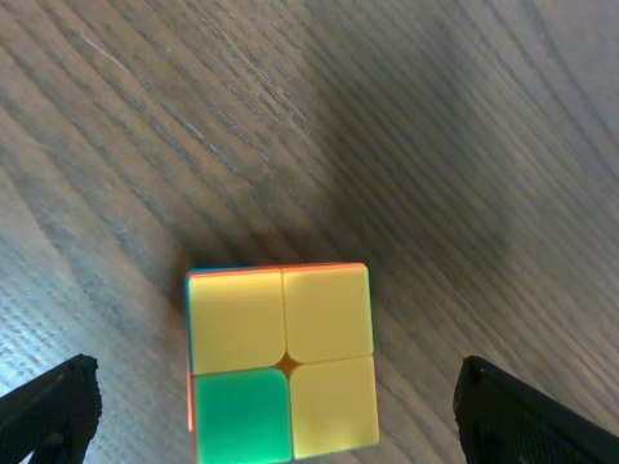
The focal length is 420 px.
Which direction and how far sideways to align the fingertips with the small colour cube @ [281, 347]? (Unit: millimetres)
right 4 mm
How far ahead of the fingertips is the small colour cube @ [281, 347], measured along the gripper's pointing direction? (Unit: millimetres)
roughly 14 mm
